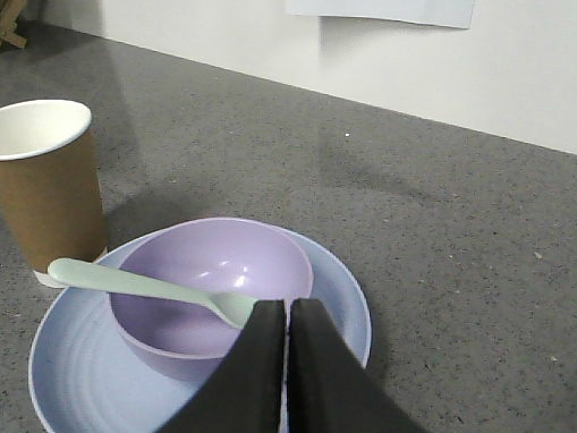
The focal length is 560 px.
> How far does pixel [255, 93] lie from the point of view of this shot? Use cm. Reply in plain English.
Measured from the camera, pixel [255, 93] is 76.9 cm away.
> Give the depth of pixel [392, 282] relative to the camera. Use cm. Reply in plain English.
Pixel [392, 282] sits 45.1 cm from the camera.
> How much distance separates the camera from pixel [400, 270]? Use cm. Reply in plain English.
Seen from the camera, pixel [400, 270] lies at a depth of 46.4 cm.
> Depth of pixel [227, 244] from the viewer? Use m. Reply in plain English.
Along the camera's viewing axis, pixel [227, 244] is 0.434 m out.
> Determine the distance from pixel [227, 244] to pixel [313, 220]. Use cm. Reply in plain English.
The segment joining pixel [227, 244] and pixel [313, 220] has a length of 11.7 cm.
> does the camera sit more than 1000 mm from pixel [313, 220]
No.
